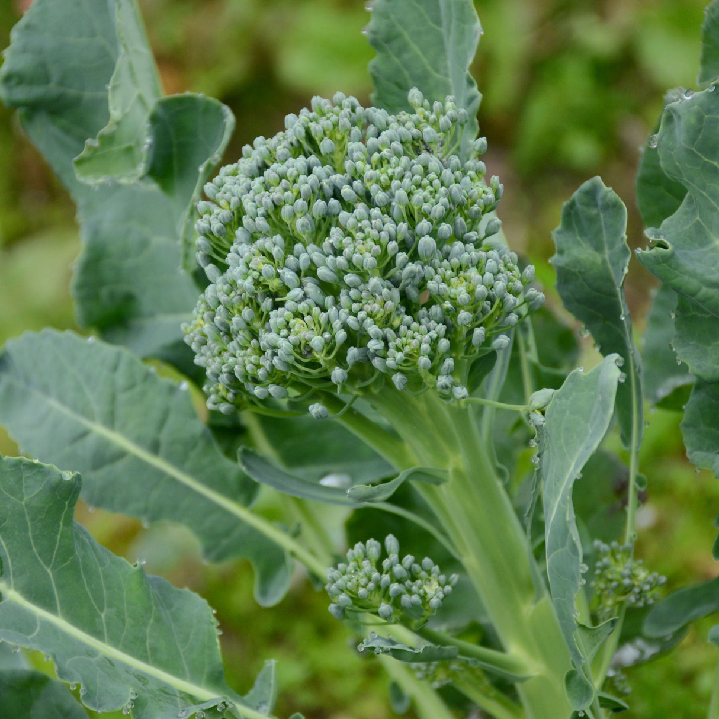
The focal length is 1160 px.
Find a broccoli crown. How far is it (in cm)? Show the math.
Position in the image: (352, 256)
Endpoints: (188, 333), (501, 190)
Span in pixels = sqrt((501 - 188)^2 + (333 - 190)^2) = 344 px
Real span: about 10.0 cm
Distance = focal length * real span / span in pixels = 1160 * 10.0 / 344 = 33.7 cm
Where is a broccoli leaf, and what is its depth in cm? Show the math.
Position in the image: (558, 478)
Endpoints: (576, 708), (578, 372)
Span in pixels = sqrt((578 - 576)^2 + (708 - 372)^2) = 336 px
Real span: about 9.0 cm
Distance = focal length * real span / span in pixels = 1160 * 9.0 / 336 = 31.1 cm
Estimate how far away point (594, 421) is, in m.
0.300
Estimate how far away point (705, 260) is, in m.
0.344
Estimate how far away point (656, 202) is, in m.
0.394
